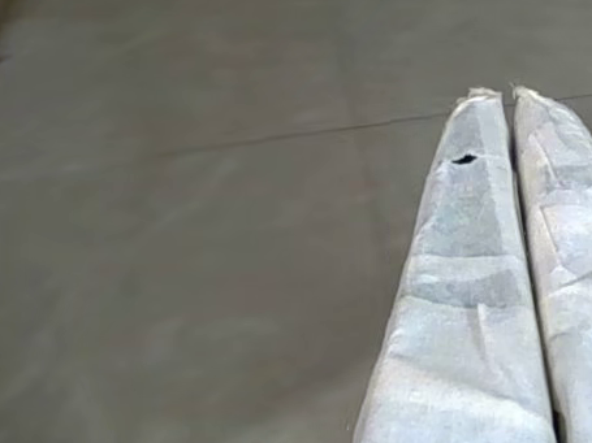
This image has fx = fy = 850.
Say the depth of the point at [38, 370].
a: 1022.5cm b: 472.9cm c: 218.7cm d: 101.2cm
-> d
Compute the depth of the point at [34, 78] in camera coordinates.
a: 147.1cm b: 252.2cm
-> a
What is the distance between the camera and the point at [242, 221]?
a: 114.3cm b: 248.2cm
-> a
